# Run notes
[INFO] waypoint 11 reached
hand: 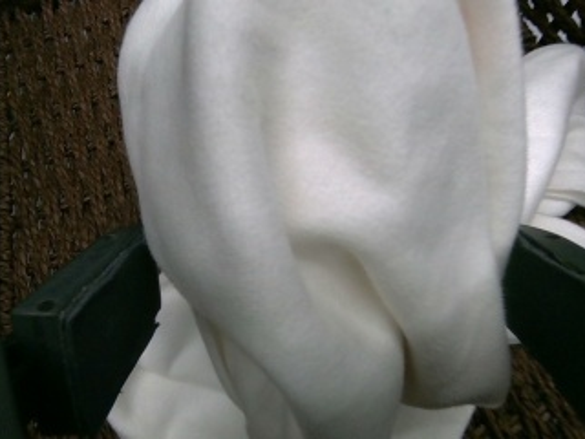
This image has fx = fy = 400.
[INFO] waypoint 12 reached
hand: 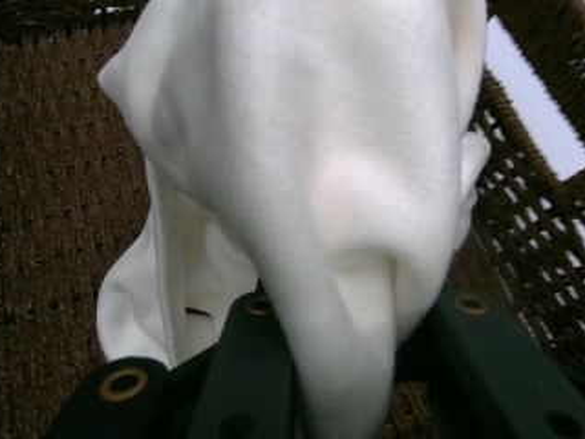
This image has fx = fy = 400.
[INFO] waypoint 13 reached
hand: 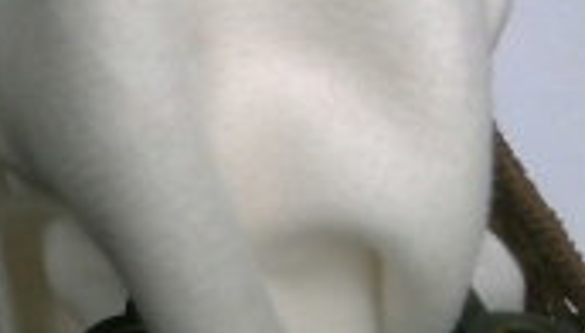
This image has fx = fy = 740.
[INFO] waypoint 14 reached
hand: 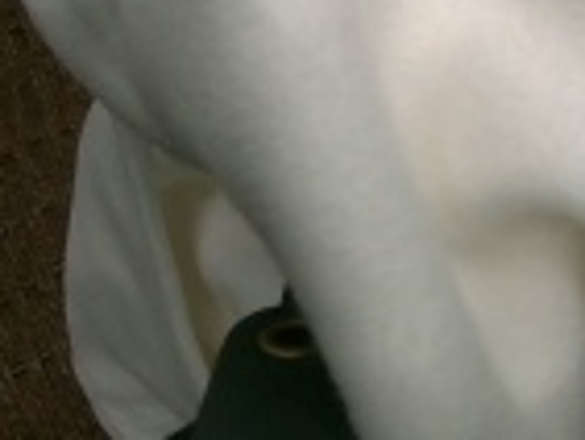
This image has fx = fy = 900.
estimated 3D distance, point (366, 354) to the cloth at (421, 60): 0.022 meters
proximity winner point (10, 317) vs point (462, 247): point (462, 247)
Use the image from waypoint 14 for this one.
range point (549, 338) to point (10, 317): 0.294 meters
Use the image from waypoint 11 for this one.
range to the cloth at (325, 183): 0.063 meters
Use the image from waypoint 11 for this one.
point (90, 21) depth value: 0.208 meters
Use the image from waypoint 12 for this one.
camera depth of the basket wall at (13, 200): 0.217 meters
